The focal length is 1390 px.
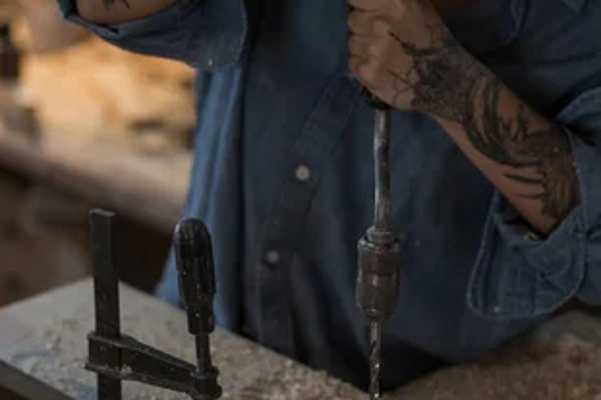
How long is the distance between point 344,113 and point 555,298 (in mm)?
344

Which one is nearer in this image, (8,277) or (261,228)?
(261,228)

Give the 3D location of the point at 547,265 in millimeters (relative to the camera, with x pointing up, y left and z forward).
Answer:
(-78, -295, 1652)

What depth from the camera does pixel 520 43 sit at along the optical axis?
1710 millimetres

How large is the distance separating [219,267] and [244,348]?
0.18 m

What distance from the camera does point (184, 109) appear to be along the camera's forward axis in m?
3.45

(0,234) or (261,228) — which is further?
(0,234)

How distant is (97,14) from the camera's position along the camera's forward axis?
165 cm

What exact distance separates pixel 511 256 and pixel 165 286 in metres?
0.56

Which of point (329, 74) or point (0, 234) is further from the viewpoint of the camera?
point (0, 234)

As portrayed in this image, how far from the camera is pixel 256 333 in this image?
184 centimetres

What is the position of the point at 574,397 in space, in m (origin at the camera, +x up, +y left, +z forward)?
(-0.23, -0.33, 1.65)

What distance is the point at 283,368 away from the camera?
164 cm

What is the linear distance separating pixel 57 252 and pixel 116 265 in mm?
2069

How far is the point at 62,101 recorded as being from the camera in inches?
138

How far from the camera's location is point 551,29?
5.57 ft

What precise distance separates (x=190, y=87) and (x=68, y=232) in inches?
18.9

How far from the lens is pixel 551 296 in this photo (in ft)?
5.53

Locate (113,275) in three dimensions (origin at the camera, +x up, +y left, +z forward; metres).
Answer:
(-0.08, 0.19, 1.45)

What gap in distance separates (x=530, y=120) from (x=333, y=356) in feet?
1.45

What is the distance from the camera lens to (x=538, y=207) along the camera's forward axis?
1.62m
